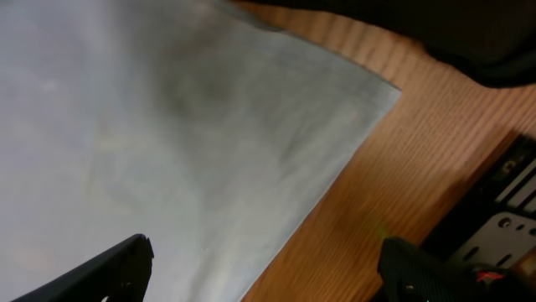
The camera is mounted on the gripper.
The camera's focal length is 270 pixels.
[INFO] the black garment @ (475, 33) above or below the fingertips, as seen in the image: above
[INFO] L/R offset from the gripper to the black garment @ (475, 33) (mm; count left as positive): -96
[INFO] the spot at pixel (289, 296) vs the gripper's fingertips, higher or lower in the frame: lower
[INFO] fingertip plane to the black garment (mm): 64
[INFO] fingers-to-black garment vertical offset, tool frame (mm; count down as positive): -69
